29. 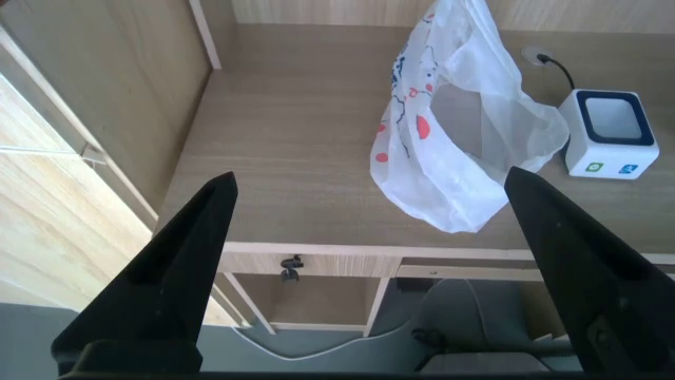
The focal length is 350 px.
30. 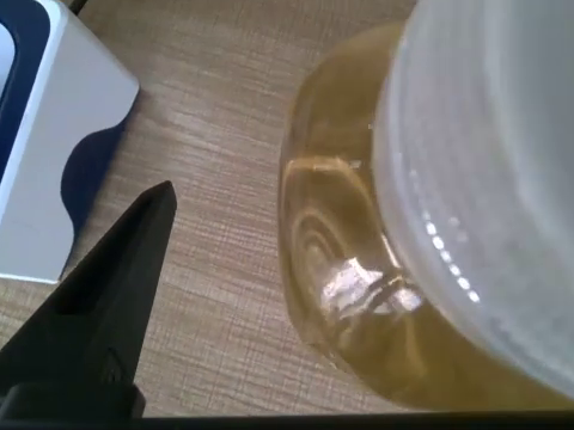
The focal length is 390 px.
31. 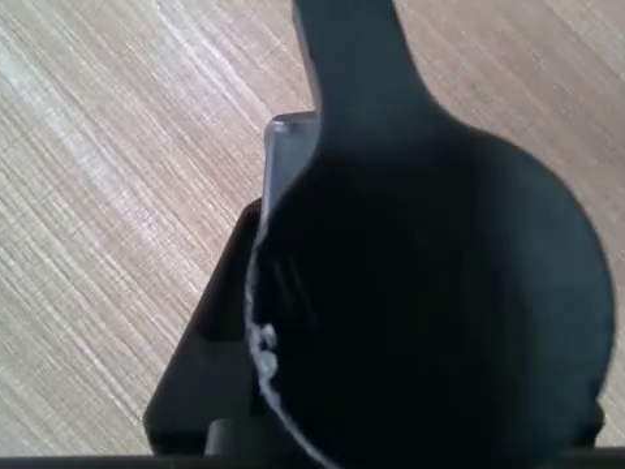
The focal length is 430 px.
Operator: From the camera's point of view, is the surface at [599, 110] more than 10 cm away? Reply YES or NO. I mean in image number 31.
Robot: YES.
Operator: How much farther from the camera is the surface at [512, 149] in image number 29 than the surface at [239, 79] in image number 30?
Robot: 28.4 cm.
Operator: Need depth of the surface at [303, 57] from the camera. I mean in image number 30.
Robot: Approximately 19.8 cm.
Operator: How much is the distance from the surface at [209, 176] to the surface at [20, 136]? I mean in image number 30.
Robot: Approximately 7.8 cm.
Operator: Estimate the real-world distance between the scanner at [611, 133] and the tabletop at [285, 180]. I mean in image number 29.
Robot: Approximately 43.3 cm.
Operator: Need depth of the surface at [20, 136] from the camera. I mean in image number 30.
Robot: Approximately 13.1 cm.
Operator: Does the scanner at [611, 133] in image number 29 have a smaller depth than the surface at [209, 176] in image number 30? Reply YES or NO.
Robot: NO.
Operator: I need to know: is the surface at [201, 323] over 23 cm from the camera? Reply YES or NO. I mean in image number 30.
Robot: NO.
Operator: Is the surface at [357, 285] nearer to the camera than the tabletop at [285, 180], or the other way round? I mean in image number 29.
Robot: The tabletop at [285, 180].
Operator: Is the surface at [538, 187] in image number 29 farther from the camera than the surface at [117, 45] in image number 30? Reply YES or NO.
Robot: NO.
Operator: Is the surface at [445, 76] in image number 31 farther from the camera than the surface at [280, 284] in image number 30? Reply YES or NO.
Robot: YES.
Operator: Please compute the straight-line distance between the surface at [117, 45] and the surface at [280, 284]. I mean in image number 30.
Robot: Approximately 14.8 cm.
